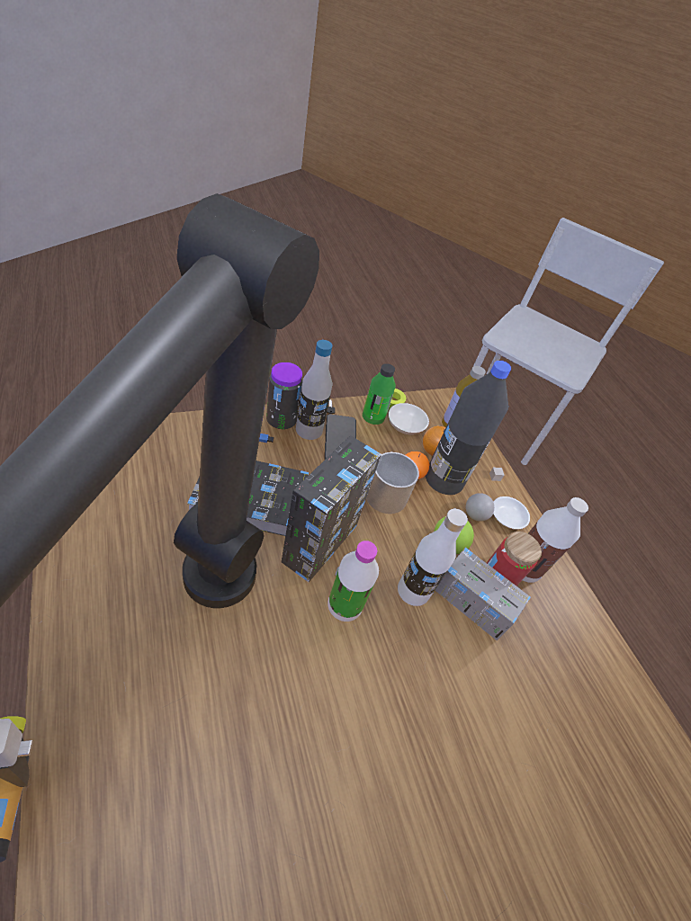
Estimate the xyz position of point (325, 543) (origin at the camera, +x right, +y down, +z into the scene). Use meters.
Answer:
(-0.033, 0.136, 0.835)

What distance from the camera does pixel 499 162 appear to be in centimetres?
324.9

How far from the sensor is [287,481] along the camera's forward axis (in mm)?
986

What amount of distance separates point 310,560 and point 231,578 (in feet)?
0.45

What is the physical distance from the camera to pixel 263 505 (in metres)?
0.94

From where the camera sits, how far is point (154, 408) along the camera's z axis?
16.88 inches

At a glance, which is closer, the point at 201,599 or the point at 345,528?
the point at 201,599

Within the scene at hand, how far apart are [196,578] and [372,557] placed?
296 mm

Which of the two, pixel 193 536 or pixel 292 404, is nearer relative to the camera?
pixel 193 536

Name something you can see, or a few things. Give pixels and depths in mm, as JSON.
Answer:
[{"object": "bowl", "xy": [408, 418], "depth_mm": 1210}, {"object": "bottle", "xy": [431, 560], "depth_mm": 796}]

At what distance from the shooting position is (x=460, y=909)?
638 mm

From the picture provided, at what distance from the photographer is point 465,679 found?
2.722ft

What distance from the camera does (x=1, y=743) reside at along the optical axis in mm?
471

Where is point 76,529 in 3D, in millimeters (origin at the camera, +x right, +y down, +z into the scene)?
(-461, 118, 881)

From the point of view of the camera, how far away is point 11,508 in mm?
378

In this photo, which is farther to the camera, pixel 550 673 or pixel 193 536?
pixel 550 673

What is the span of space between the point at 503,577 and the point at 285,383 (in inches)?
21.47

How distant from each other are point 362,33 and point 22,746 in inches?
163.06
